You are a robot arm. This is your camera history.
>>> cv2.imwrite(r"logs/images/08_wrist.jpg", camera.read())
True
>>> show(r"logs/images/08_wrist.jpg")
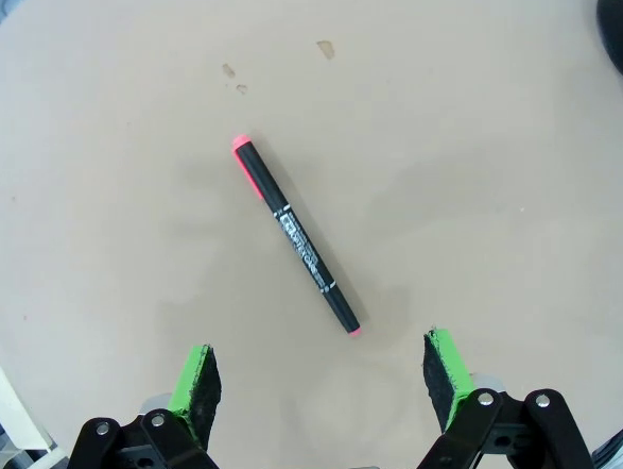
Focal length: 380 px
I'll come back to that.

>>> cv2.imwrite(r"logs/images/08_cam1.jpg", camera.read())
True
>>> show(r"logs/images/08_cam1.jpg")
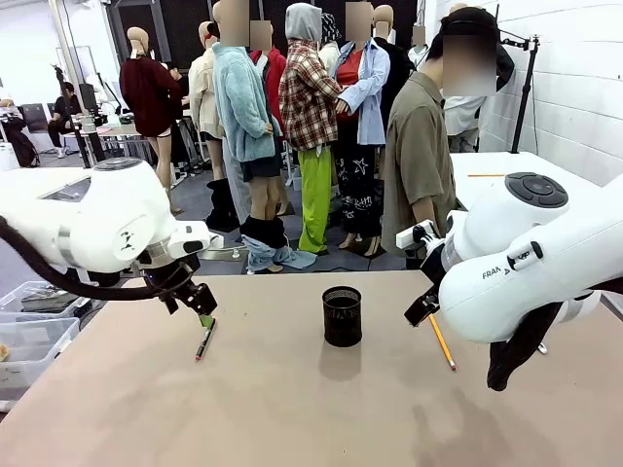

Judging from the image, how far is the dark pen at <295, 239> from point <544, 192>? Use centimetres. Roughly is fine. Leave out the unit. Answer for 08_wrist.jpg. 16
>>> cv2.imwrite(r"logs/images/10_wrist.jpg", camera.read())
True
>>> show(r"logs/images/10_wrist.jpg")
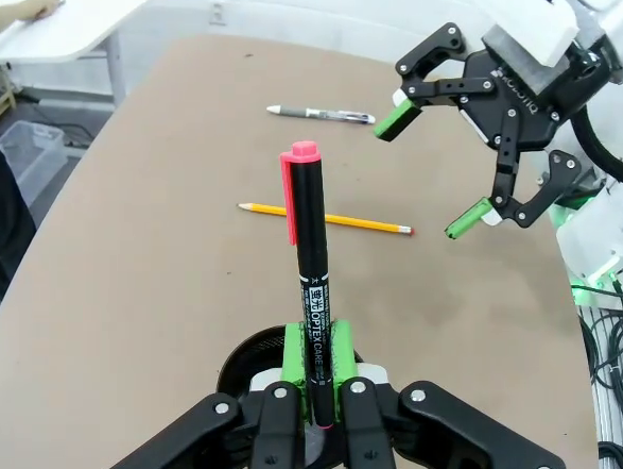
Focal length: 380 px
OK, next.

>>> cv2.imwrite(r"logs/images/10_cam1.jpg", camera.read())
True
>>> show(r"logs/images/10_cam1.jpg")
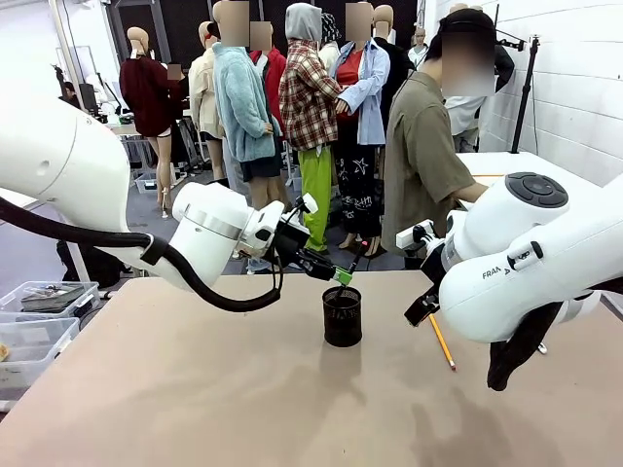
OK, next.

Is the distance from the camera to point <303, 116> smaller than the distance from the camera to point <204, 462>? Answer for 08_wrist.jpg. nope
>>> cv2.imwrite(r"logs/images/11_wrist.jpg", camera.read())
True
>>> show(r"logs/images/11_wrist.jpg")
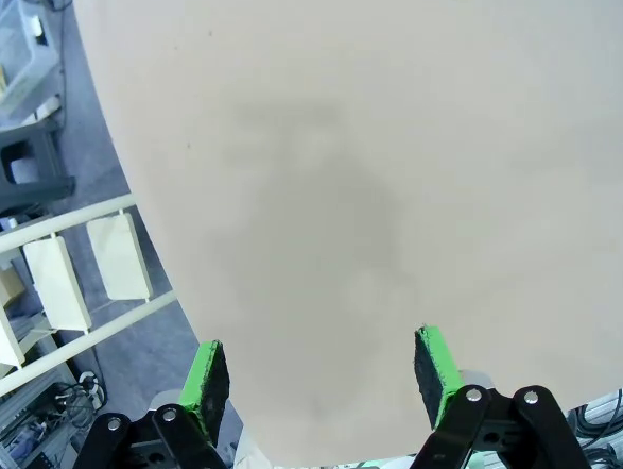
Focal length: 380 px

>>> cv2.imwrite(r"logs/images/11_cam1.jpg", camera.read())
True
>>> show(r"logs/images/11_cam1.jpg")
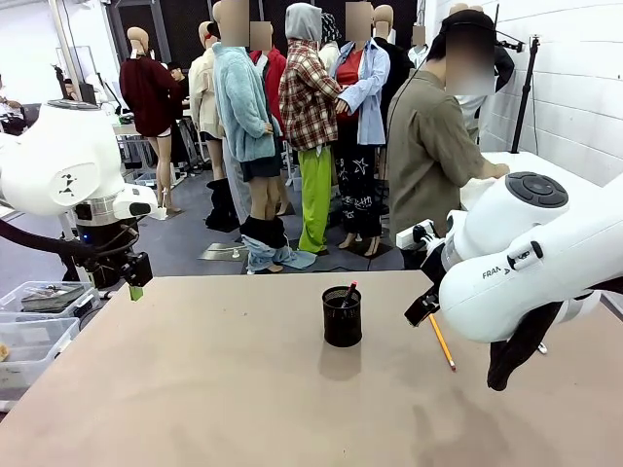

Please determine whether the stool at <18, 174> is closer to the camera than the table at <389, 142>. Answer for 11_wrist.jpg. nope
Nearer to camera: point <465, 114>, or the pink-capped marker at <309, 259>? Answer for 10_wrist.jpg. pink-capped marker at <309, 259>
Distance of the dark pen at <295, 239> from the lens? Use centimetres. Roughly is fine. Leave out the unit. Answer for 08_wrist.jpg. 22
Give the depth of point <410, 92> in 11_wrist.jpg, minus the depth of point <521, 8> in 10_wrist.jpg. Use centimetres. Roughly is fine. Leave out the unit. 14
